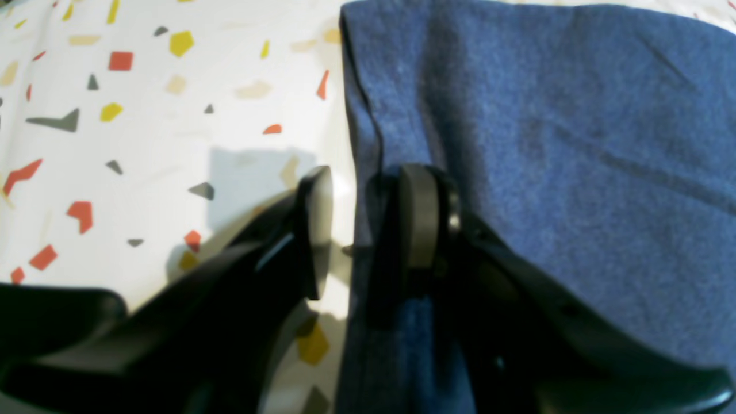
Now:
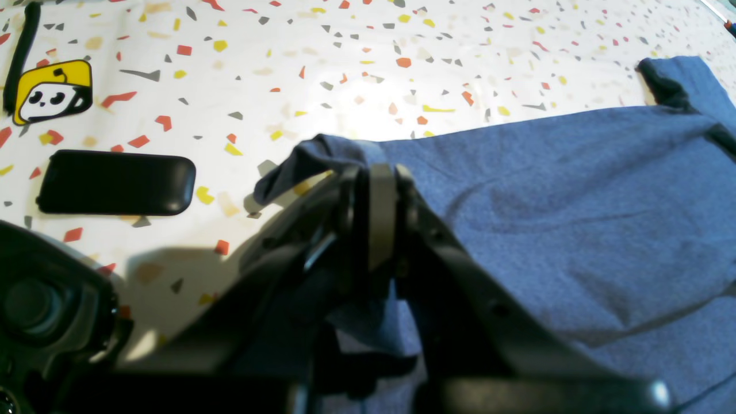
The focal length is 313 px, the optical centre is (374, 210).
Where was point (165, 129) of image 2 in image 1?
[83, 228]
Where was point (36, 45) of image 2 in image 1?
out of view
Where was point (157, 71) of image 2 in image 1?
[75, 111]
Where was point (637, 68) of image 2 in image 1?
out of view
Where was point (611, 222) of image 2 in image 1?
out of view
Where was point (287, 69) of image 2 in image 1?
[297, 80]
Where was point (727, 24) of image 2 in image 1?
out of view
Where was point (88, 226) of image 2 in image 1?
out of view
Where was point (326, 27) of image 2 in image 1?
out of view
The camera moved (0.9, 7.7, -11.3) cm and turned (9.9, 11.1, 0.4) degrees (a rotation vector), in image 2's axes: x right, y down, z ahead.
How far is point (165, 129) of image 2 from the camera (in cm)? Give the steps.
Same point in image 1: (83, 228)
Lens distortion: small
With the camera's turn undone = (83, 228) rotated by (-9.9, -11.1, -0.4) degrees = (-69, 298)
Disparity in x = -69 - 165 = -234 px
Pixels from centre = -69 - 374 = -443 px
Depth = (focal length × move right - pixels from centre × move ahead) / disparity = (313 × 0.9 - (-443) × (-11.3)) / (-234) = (281.7 - 5005.9) / (-234) = -4724.2 / (-234) = 20.2 cm
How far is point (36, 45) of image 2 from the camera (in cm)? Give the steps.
Same point in image 1: out of view, so can't triangulate
Estimated depth ≈ 20.7 cm
